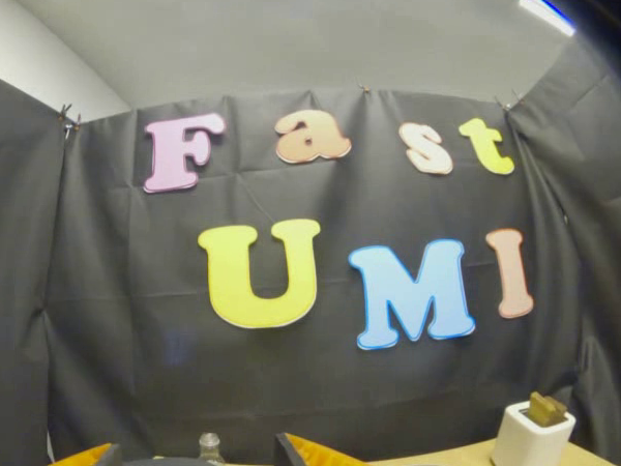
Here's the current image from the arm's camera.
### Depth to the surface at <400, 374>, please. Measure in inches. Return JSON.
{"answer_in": 32.6}

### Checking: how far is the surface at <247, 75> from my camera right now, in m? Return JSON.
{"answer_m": 2.510}

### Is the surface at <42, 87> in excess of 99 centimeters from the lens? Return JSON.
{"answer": true}

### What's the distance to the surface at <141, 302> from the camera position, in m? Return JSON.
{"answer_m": 0.869}

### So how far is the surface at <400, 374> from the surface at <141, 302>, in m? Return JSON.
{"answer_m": 0.800}

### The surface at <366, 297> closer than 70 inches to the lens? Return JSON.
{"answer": true}

